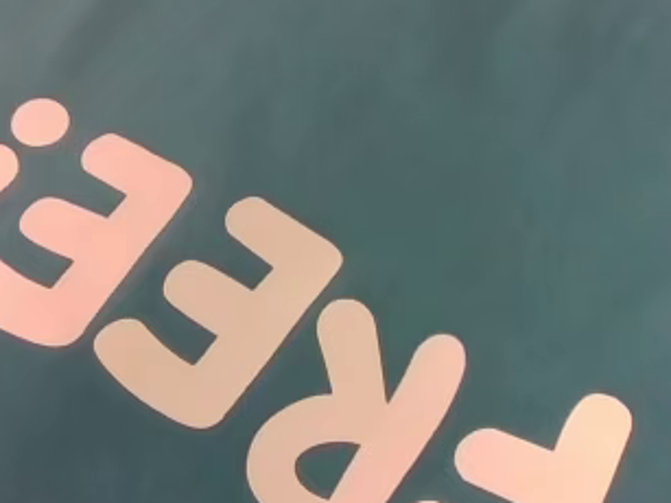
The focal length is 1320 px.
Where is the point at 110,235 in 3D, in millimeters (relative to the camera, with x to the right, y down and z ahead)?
(-52, -4, 307)

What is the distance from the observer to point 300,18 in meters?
0.33

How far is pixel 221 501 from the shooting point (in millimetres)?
268

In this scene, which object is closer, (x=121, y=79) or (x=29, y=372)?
(x=29, y=372)

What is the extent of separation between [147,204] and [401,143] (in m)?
0.06

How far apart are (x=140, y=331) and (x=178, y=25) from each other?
87 mm

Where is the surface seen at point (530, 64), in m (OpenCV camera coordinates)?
(0.046, -0.044, 0.314)

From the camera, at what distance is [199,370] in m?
0.28

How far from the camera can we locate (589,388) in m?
0.27

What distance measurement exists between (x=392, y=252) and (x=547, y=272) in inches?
1.36

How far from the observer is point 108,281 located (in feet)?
0.99

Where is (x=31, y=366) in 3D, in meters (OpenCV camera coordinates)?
(-0.066, 0.025, 0.291)

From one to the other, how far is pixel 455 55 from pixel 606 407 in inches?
3.89

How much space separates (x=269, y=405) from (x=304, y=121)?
0.244 ft

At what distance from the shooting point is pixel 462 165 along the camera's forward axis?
30.2 cm

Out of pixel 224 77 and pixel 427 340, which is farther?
pixel 224 77

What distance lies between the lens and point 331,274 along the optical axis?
293 millimetres

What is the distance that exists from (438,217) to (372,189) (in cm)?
1.7

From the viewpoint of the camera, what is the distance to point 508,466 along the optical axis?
0.26 metres

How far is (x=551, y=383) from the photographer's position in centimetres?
27.0

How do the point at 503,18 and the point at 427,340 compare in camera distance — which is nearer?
the point at 427,340
